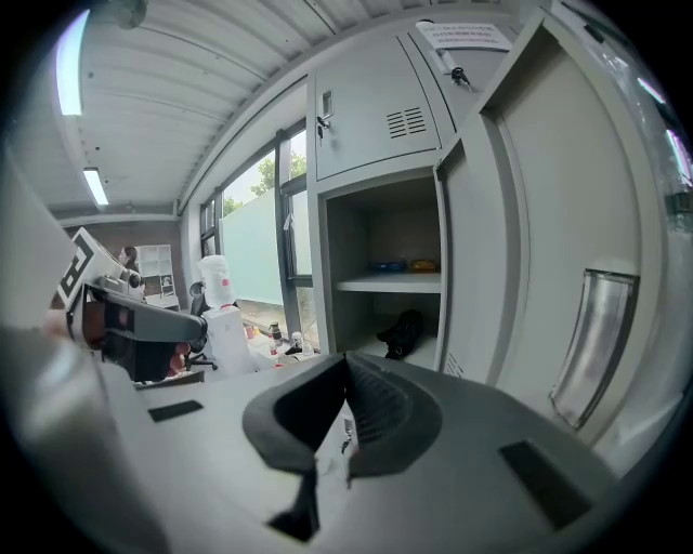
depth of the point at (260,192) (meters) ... 1.66
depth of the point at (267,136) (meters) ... 1.34
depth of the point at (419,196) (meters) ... 0.42
